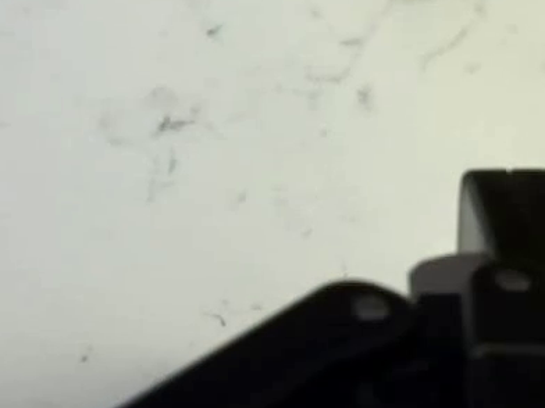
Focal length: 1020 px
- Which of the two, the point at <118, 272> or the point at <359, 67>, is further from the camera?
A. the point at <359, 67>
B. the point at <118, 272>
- B
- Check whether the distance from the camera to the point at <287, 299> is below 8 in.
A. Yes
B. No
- B
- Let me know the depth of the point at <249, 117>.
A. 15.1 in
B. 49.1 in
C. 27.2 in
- A
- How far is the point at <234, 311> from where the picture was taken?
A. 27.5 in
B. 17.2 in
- B
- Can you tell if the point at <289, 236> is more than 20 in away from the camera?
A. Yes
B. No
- B
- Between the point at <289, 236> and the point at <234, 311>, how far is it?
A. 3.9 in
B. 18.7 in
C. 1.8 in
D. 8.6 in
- C
